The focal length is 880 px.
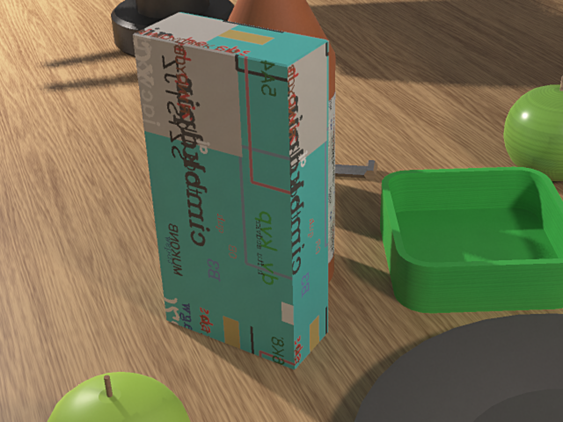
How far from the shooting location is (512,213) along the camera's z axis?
1.950ft

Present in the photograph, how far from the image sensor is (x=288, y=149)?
1.312ft

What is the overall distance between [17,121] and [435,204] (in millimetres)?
369

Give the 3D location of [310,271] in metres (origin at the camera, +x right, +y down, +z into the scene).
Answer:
(0.015, 0.031, 0.454)

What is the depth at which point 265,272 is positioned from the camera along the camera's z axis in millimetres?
446

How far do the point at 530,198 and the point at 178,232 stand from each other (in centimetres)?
25.6

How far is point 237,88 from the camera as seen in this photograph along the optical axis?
1.310 ft

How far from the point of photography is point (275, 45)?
400 mm

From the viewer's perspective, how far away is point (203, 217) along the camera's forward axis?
0.451 m

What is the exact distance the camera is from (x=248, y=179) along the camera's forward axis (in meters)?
0.422

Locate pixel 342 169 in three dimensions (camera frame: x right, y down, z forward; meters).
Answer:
(0.045, -0.031, 0.646)

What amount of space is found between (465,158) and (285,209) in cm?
29.1

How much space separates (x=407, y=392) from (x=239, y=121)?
15.7 cm

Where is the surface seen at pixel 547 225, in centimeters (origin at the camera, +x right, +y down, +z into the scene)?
(17.3, 0.9, 56.7)

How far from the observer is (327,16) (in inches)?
37.95

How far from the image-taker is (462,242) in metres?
0.565
